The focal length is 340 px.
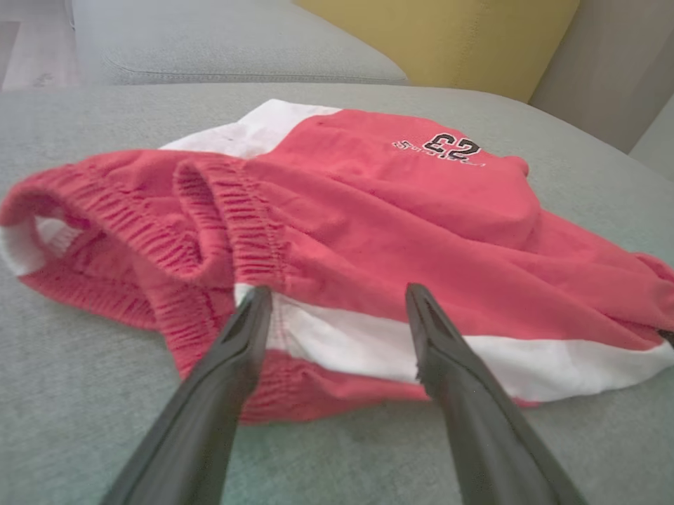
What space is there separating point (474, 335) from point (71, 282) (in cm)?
15.3

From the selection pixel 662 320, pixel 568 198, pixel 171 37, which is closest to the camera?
pixel 662 320

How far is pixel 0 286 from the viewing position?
0.125 metres

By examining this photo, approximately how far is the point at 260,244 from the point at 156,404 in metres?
0.063

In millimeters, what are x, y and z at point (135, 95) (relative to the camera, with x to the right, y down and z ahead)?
(-163, -128, 278)

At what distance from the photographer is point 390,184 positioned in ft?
0.542

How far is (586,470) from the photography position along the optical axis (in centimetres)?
13.2

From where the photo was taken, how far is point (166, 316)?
0.112 meters

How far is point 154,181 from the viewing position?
12.5cm

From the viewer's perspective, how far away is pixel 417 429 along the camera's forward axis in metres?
0.125

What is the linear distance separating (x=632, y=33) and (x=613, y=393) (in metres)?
0.849

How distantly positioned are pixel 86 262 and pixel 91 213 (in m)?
0.032

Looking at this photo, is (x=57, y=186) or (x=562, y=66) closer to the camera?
(x=57, y=186)

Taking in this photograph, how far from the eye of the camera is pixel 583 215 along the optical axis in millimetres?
272

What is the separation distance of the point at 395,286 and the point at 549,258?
80 millimetres

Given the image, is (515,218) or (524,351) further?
(515,218)

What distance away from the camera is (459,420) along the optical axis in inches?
2.70

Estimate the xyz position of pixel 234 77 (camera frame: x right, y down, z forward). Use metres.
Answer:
(-0.149, -0.256, 0.508)

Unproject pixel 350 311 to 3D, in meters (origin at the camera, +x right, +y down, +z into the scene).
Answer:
(0.005, 0.022, 0.125)

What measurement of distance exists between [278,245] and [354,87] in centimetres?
33.8

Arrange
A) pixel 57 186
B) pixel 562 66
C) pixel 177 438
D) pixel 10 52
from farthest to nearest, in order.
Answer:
pixel 10 52 > pixel 562 66 > pixel 57 186 > pixel 177 438

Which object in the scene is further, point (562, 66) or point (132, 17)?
point (562, 66)

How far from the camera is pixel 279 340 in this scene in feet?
0.362
